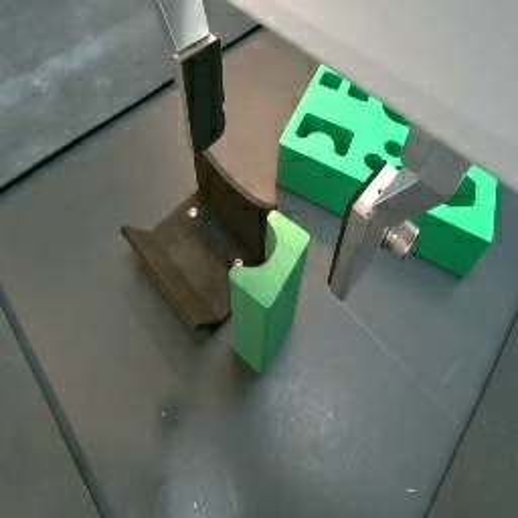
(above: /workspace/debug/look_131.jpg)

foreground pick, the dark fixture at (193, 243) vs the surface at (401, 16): The surface at (401, 16)
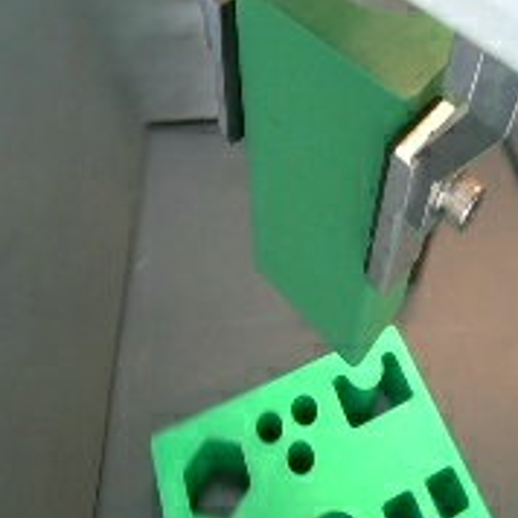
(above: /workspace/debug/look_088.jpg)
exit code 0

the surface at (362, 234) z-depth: 16 cm
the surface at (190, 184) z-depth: 59 cm
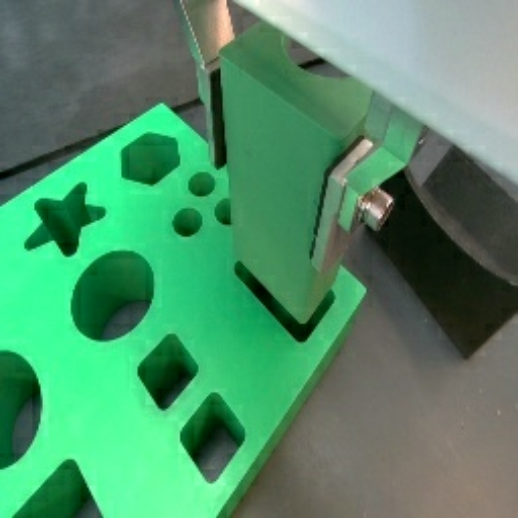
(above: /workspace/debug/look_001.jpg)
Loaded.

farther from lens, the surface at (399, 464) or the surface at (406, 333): The surface at (406, 333)
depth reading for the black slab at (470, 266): 22 cm
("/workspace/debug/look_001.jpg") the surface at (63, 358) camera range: 18 cm
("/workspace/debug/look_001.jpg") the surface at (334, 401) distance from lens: 23 cm
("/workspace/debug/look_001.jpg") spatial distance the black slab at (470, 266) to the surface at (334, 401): 12 cm
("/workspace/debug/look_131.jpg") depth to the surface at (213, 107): 15 cm
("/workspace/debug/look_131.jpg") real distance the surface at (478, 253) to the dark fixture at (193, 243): 30 cm
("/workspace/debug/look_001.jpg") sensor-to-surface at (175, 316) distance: 20 cm
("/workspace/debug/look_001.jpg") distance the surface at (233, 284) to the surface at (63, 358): 11 cm
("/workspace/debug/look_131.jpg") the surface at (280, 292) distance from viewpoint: 22 cm
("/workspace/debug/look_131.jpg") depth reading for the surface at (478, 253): 32 cm
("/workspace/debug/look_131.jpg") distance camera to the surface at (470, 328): 32 cm
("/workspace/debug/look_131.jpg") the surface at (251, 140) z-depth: 44 cm
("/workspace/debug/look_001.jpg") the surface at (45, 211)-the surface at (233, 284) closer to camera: The surface at (233, 284)
